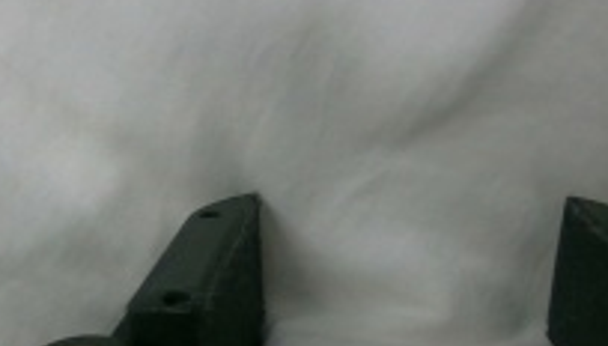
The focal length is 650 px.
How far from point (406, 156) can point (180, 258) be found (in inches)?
1.98

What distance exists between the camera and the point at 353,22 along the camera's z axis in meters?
0.124

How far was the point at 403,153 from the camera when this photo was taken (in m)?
0.122

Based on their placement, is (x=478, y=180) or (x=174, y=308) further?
(x=478, y=180)

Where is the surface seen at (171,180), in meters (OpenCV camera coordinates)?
(-0.027, 0.002, 0.135)

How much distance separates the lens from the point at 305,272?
0.123m

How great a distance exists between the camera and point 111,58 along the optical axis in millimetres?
141

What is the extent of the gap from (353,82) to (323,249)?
0.032m

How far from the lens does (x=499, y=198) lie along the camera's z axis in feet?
0.380

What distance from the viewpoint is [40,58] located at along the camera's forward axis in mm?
147

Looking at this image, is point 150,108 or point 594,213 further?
point 150,108

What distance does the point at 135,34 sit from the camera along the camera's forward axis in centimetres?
14.0

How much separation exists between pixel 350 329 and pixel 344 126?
3.8cm

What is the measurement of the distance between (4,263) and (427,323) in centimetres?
9.0

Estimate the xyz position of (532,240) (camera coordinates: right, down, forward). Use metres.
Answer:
(0.041, 0.012, 0.115)

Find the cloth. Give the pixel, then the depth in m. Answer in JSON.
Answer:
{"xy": [311, 43], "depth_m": 0.127}

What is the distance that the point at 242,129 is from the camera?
13.2 centimetres
